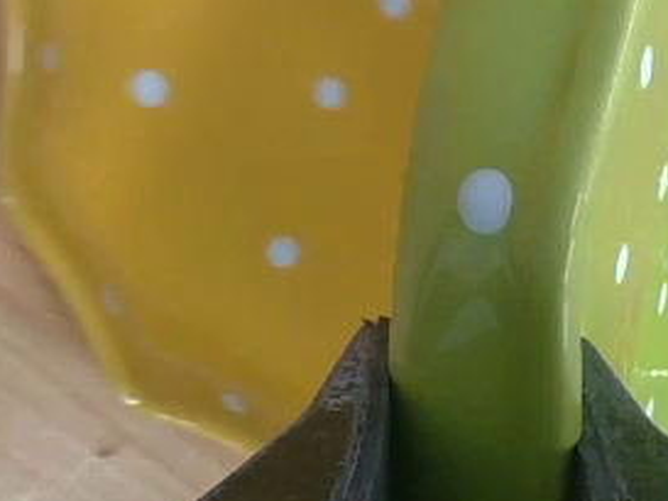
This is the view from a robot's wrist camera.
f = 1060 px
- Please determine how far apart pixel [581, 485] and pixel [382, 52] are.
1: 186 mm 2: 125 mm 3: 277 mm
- 1
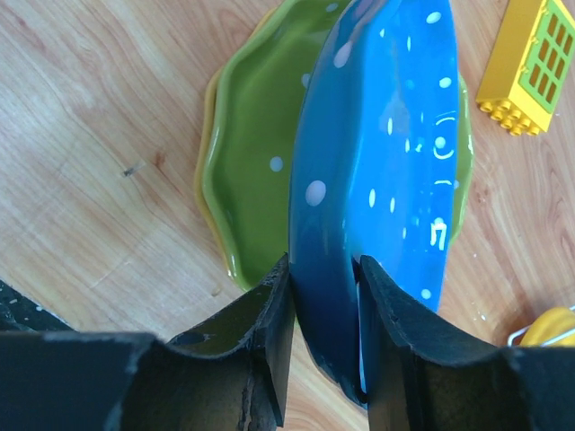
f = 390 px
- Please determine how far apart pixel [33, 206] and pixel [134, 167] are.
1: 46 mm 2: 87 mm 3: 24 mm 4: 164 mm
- 1
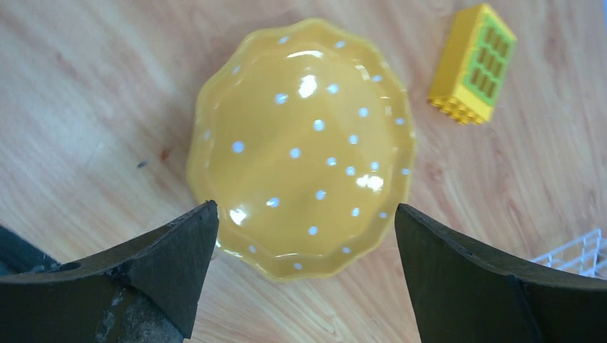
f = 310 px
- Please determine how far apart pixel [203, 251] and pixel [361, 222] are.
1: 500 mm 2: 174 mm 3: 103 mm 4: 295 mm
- 2
